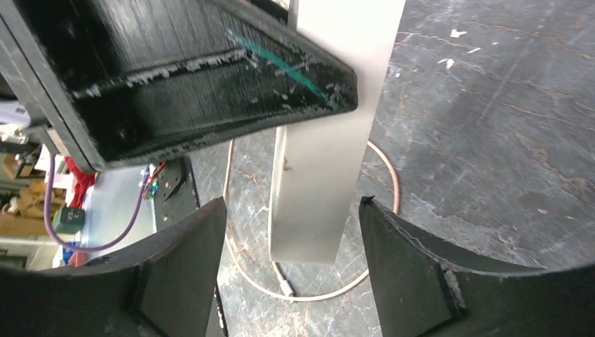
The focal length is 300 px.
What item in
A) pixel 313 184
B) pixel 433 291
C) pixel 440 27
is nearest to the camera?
pixel 433 291

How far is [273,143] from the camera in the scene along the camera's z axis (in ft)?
1.156

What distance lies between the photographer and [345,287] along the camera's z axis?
24.0 centimetres

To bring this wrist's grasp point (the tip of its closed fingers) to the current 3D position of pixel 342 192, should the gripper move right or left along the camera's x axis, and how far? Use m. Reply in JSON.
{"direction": "right", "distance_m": 0.020}

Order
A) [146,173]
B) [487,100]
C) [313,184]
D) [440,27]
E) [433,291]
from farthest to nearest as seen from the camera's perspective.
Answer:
[146,173], [440,27], [487,100], [313,184], [433,291]

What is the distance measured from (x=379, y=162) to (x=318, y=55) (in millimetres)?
179

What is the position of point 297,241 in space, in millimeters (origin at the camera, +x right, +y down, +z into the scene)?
(1, 32, 133)

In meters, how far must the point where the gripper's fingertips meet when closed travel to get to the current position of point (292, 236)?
0.022

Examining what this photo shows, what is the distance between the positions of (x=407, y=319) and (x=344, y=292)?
165mm

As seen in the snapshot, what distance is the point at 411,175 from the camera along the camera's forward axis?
0.230m

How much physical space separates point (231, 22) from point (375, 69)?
0.147ft

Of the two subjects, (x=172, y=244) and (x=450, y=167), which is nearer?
(x=172, y=244)

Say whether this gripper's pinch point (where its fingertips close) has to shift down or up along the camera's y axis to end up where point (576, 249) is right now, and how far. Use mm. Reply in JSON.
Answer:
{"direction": "down", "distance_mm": 25}

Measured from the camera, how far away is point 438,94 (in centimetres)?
23.1

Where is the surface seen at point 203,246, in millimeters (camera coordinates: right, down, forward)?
(-34, 28, 111)

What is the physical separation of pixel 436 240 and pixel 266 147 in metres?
0.282

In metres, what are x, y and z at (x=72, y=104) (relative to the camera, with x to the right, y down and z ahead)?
(-0.060, -0.017, 0.080)

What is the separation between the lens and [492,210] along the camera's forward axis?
0.616 feet

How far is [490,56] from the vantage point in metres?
0.211

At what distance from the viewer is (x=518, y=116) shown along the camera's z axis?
190mm

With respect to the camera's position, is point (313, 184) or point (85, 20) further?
point (313, 184)

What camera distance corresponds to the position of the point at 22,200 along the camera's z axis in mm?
4288

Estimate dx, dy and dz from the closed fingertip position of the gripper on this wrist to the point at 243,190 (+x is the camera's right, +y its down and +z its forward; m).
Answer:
(-0.063, 0.009, 0.223)

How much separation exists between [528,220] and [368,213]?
0.365 feet

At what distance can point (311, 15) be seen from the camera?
88 millimetres

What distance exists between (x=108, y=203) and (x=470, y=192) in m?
0.777

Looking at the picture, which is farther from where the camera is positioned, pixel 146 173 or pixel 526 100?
pixel 146 173
